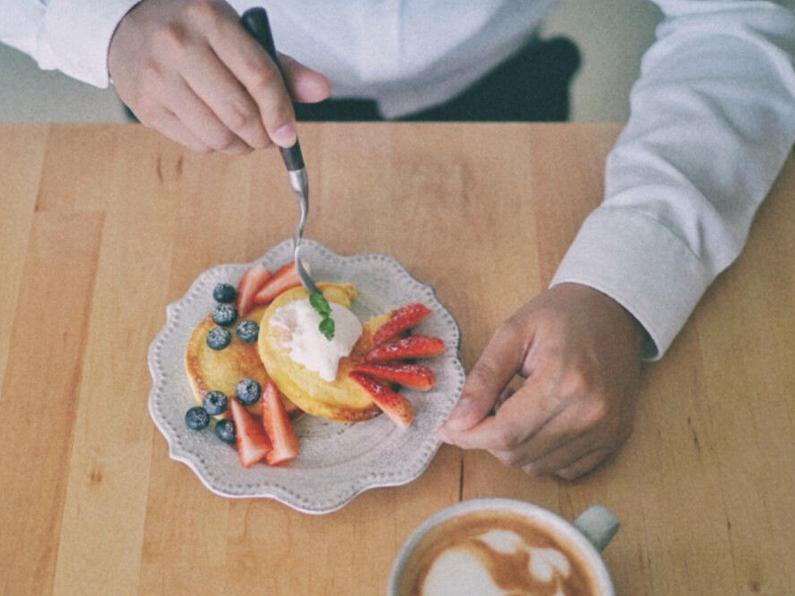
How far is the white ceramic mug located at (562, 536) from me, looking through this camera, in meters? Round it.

0.63

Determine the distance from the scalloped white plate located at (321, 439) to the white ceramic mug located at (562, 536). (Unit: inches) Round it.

7

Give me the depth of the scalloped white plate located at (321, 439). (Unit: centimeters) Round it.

74

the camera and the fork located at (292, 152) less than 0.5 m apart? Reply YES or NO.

NO

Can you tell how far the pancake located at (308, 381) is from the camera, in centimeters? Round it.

74

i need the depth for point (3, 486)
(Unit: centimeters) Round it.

73

